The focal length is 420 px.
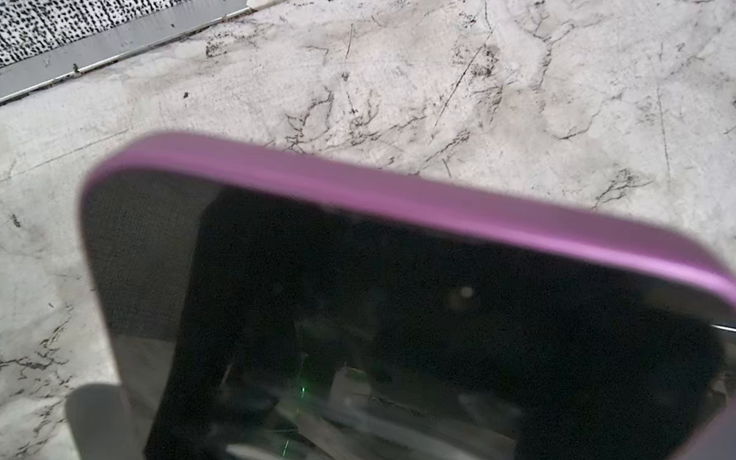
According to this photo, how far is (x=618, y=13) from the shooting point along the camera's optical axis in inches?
11.37

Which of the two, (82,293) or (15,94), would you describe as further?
(15,94)

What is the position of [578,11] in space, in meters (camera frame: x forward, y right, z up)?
(0.286, 0.129, 0.126)

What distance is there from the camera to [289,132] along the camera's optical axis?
24.0 cm

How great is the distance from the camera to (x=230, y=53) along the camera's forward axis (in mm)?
250

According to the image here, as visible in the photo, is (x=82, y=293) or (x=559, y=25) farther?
(x=559, y=25)

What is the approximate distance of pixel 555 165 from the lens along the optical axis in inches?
10.01

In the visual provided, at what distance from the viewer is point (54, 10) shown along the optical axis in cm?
24.4

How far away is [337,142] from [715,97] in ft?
0.753

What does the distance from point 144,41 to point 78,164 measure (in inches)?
3.66

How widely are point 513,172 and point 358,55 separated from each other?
0.112 m

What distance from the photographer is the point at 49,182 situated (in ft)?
0.706

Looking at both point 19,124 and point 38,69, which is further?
point 38,69

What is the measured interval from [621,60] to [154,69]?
11.08 inches

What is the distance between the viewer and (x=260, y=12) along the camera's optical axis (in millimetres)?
260

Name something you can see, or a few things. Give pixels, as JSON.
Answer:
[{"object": "phone", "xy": [456, 297]}]

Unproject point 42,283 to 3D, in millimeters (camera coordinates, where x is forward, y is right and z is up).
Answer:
(200, -172, -27)

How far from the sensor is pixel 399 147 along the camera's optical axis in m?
0.246
